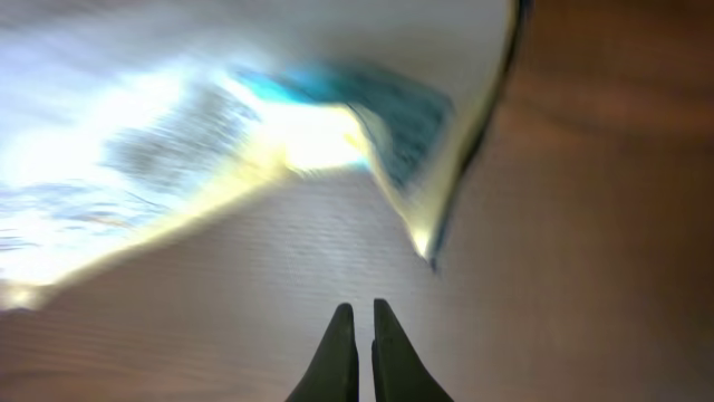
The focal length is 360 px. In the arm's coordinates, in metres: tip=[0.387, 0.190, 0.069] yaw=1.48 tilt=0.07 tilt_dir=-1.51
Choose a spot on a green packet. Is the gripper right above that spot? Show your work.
Green packet: at (142, 146)
Spot straight below the gripper: (367, 201)
Gap right in the picture ≈ -0.102 m
Gap up in the picture ≈ 0.023 m
Picture right, in the arm's axes = (cos(yaw), sin(yaw)) = (cos(1.48), sin(1.48)) = (0.091, 0.996)
Picture up, in the arm's axes = (-sin(yaw), cos(yaw)) = (-0.996, 0.091)
Move = gap right · picture right + gap up · picture up = -0.102 · (0.091, 0.996) + 0.023 · (-0.996, 0.091) = (-0.032, -0.099) m
New position = tip + move = (0.387, 0.190) + (-0.032, -0.099) = (0.355, 0.091) m
Length of the move = √((-0.032)² + (-0.099)²) = 0.104 m
Lined up (within 0.02 m)? 0.104 ≥ 0.02, so no
